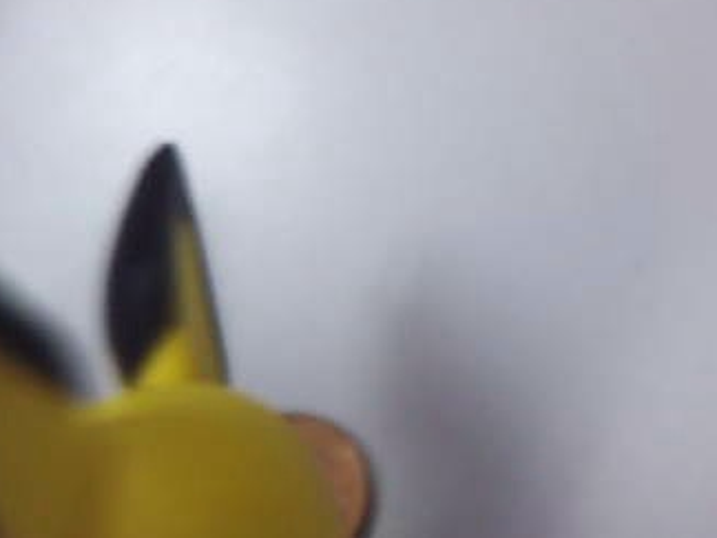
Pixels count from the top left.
The distance between the lens and the point at [549, 280] is 12.7 centimetres.
In terms of distance to the camera, between the point at [175, 441] and the point at [313, 328] the larger belongs to the point at [313, 328].
Checking the point at [144, 29] against the point at [390, 417], the farther from the camera turns out to be the point at [144, 29].
The point at [43, 271] and the point at [85, 536] differ in depth, and the closer of them is the point at [85, 536].
The real-world distance between the point at [390, 417] and the point at [85, 536] is approximately 6.1 centimetres.
